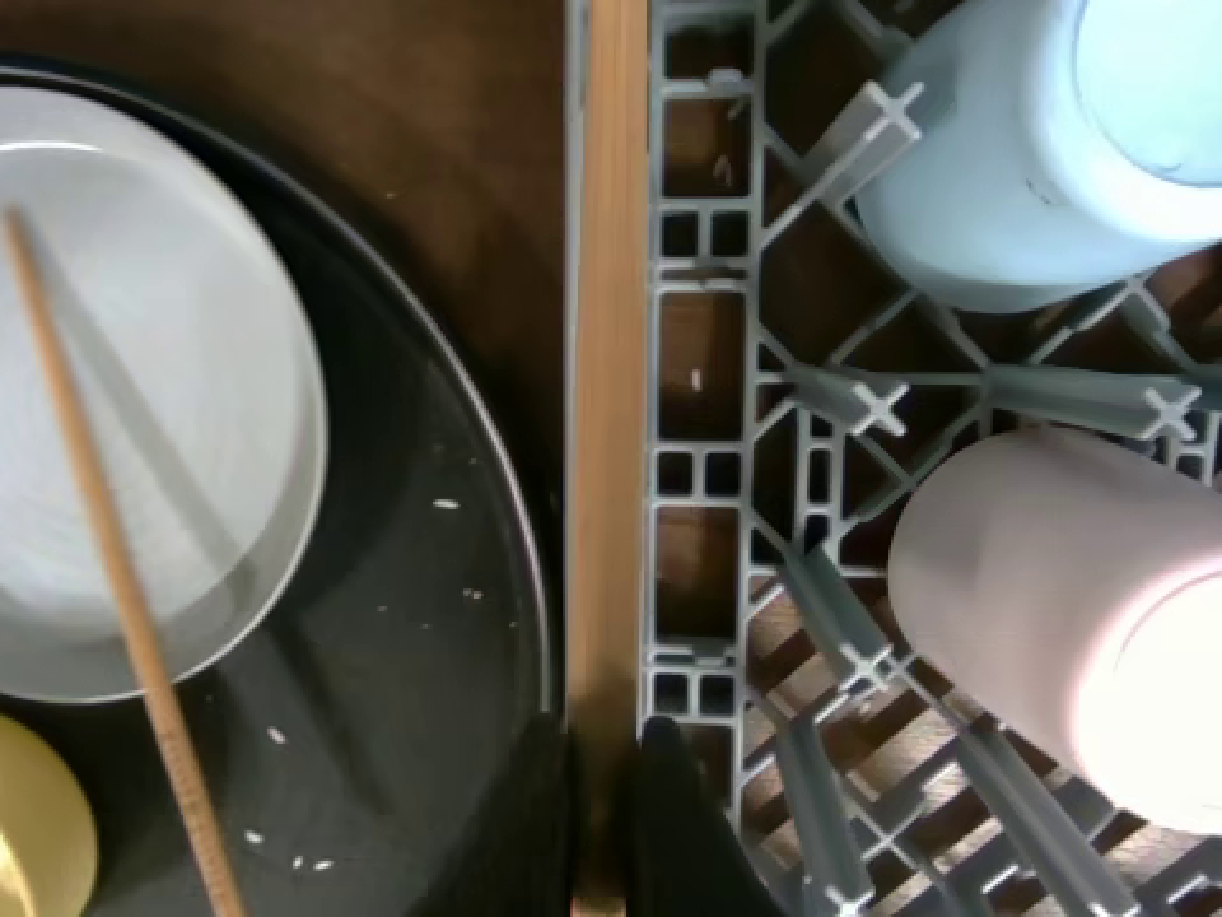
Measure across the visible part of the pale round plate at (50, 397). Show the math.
Physical size ≈ 18.8 cm
Endpoints: (50, 92), (50, 696)
Size in the image = 696 - 92 = 604 px
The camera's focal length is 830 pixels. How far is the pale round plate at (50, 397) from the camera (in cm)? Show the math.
Distance = focal length * physical size / size in the image = 830 * 18.8 / 604 = 25.8 cm
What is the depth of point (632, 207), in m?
0.087
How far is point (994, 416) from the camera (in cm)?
23.1
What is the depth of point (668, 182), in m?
0.238
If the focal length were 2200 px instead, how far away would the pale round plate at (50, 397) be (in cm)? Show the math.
Distance = focal length * physical size / size in the image = 2200 * 18.8 / 604 = 68.5 cm
